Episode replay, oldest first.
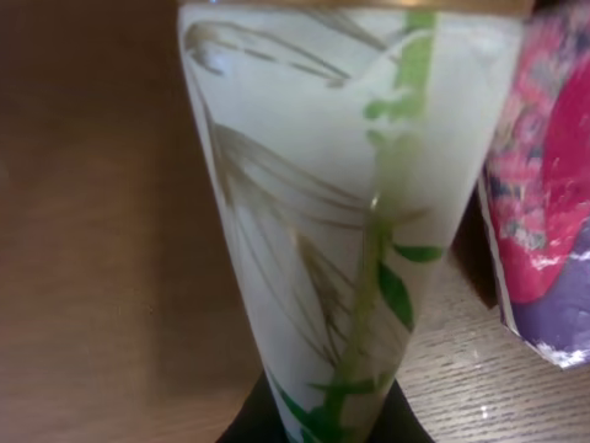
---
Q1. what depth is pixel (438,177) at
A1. Around 18.1 cm.

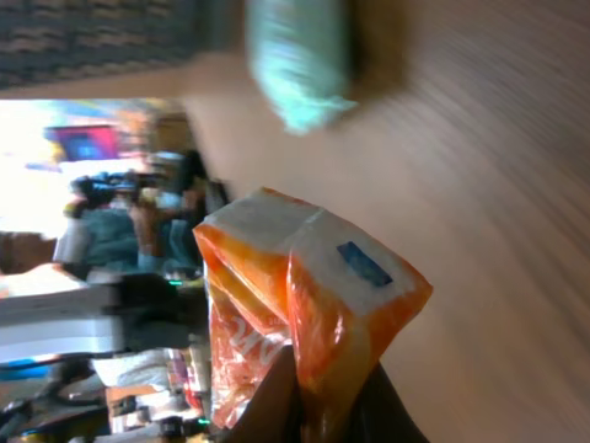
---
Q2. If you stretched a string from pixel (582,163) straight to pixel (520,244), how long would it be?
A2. Around 3.5 cm.

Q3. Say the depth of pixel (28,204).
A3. Around 265.3 cm.

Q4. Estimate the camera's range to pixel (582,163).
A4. Around 11.0 cm.

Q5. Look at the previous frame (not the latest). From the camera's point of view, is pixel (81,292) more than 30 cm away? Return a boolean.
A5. False

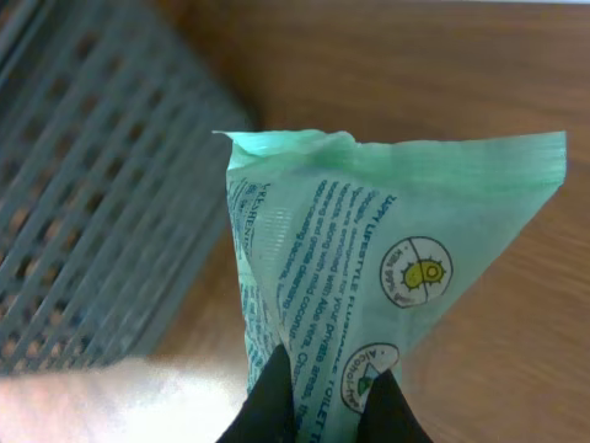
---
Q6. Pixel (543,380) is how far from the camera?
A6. Around 26.9 cm.

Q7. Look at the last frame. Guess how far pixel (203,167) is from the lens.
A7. Around 45.5 cm.

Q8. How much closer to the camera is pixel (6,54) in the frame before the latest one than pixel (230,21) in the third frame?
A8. 28.4 cm.

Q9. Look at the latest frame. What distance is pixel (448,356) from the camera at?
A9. Around 31.0 cm.

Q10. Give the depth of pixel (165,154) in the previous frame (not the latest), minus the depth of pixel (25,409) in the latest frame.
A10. 177.6 cm.

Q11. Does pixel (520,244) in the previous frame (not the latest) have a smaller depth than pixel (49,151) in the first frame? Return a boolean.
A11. True

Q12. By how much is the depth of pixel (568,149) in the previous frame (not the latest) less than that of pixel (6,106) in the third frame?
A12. 18.4 cm.

